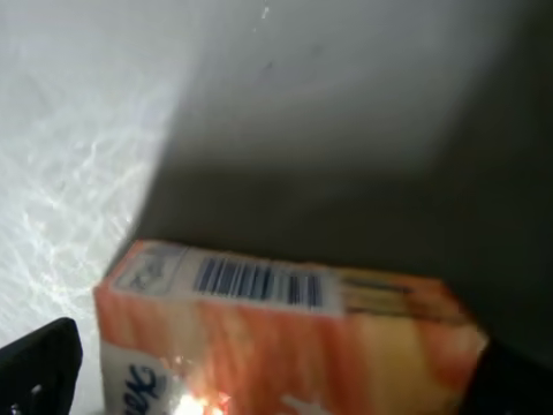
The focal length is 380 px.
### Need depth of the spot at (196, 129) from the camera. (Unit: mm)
84

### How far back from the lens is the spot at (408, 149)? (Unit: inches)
3.3

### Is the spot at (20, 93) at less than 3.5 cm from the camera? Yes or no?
no

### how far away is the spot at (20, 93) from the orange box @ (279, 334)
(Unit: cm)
8.0

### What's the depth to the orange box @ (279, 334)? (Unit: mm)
70

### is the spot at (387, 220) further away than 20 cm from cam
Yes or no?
no

